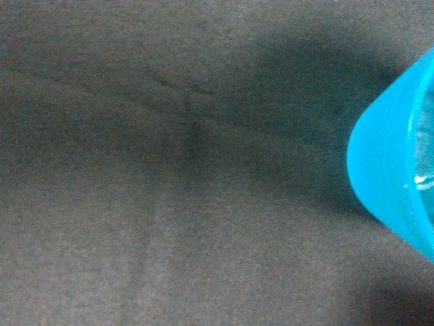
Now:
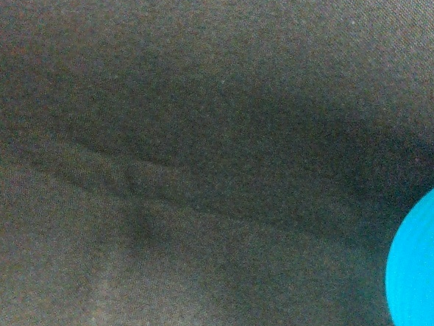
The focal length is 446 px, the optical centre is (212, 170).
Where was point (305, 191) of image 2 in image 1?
[303, 111]
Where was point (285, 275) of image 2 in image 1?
[289, 166]
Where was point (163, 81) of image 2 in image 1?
[209, 38]
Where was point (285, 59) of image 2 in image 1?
[290, 23]
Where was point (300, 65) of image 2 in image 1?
[300, 27]
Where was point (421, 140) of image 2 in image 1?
[380, 77]
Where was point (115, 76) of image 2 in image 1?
[177, 35]
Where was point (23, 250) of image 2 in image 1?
[118, 150]
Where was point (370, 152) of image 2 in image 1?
[346, 85]
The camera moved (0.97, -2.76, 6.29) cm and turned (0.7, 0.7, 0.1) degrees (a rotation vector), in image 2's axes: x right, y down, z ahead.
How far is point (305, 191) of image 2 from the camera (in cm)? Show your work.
Match in image 1: (303, 111)
Lens distortion: small
With the camera's turn undone = (303, 111) rotated by (-0.7, -0.7, -0.1) degrees = (297, 117)
Parallax in y = 117 − 191 = -74 px
Pixels from centre = 117 − 170 = -53 px
Depth = (focal length × move down − pixels from centre × move ahead) / parallax = (446 × (-2.76) − (-53) × 6.29) / (-74) = (-1230.96 − (-333.37)) / (-74) = -897.59 / (-74) = 12.1 cm
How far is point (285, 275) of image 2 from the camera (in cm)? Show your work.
Match in image 1: (289, 166)
Lens distortion: small
With the camera's turn undone = (289, 166) rotated by (-0.7, -0.7, -0.1) degrees = (283, 171)
Parallax in y = 171 − 275 = -104 px
Pixels from centre = 171 − 170 = 1 px
Depth = (focal length × move down − pixels from centre × move ahead) / parallax = (446 × (-2.76) − 1 × 6.29) / (-104) = (-1230.96 − 6.29) / (-104) = -1237.25 / (-104) = 11.9 cm
